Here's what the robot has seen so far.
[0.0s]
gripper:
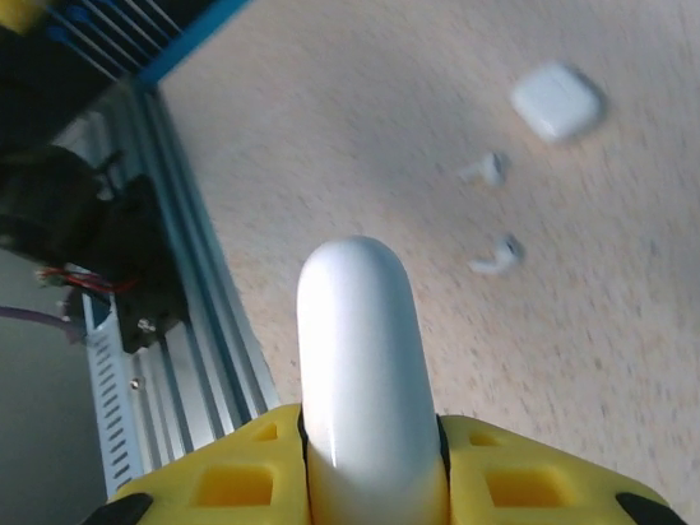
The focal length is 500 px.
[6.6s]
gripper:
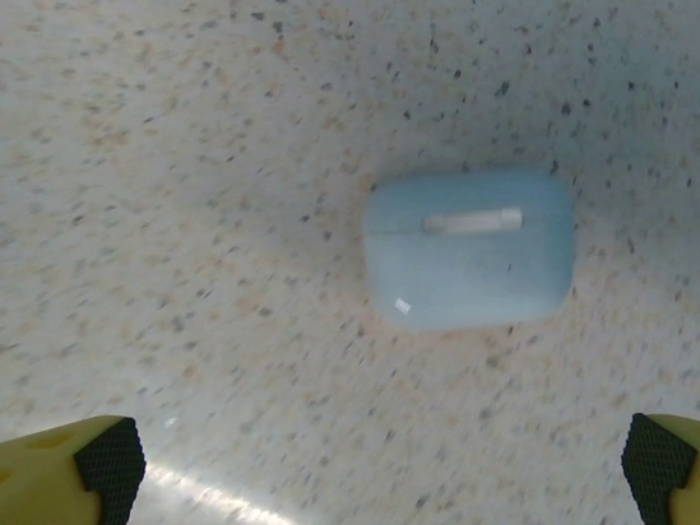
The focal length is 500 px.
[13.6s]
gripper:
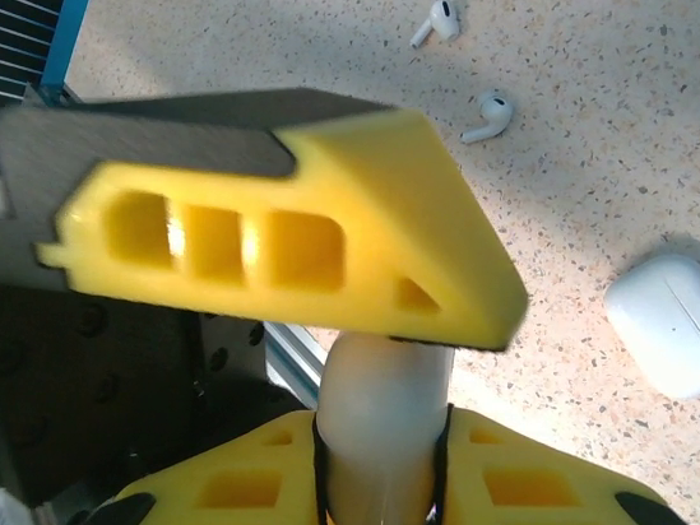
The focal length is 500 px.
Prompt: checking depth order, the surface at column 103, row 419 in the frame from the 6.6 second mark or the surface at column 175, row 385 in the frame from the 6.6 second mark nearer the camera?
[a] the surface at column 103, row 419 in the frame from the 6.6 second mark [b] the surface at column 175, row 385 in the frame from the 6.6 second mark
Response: a

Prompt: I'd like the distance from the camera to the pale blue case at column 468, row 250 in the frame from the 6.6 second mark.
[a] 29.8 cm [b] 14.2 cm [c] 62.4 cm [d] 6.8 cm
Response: b

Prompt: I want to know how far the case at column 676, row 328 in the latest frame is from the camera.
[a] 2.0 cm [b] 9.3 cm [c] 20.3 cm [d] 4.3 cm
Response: c

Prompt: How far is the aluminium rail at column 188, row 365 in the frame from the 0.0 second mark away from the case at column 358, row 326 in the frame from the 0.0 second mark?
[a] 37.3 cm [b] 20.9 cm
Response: a

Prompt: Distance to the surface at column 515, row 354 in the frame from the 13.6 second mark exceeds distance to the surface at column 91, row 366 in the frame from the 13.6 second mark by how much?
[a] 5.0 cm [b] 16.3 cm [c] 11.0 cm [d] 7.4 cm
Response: b

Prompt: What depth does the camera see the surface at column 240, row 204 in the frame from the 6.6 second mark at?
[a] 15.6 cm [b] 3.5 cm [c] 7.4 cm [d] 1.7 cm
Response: a

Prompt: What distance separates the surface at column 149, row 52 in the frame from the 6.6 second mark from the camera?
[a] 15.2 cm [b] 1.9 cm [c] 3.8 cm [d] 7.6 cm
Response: a

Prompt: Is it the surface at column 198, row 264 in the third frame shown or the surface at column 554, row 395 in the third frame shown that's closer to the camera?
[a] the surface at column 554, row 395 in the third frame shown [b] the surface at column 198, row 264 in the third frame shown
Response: b

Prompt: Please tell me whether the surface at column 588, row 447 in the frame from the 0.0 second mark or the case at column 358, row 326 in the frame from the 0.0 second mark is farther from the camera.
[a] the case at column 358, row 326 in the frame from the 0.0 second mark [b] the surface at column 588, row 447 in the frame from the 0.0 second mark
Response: b

